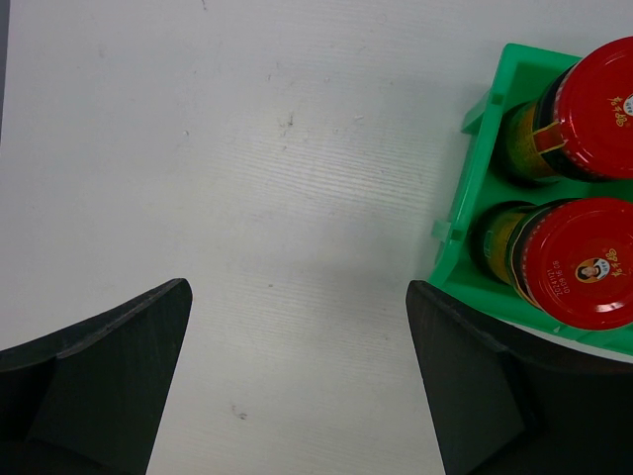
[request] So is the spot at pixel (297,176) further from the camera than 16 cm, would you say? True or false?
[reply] true
